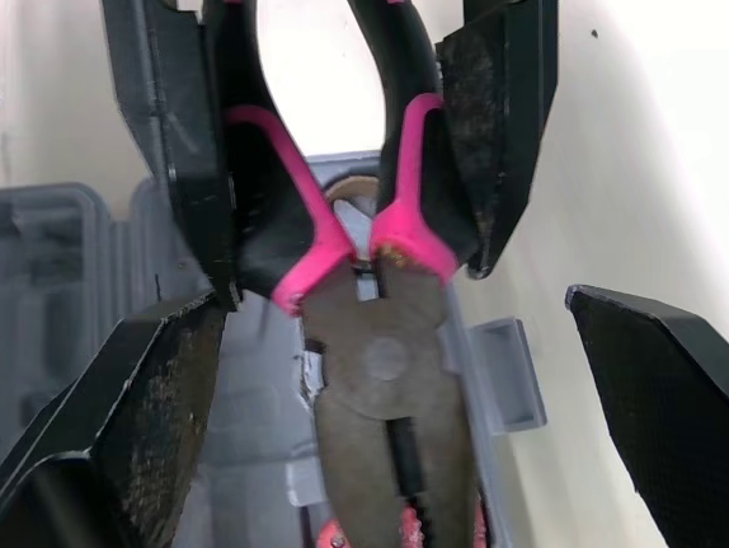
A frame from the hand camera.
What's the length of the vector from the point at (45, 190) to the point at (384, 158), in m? 0.154
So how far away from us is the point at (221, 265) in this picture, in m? 0.084
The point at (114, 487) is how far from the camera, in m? 0.056
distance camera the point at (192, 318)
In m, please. 0.085
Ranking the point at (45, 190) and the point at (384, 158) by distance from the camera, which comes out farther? point at (45, 190)
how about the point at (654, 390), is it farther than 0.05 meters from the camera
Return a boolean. True
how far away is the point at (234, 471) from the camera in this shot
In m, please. 0.179
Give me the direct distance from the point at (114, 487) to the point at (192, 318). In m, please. 0.033
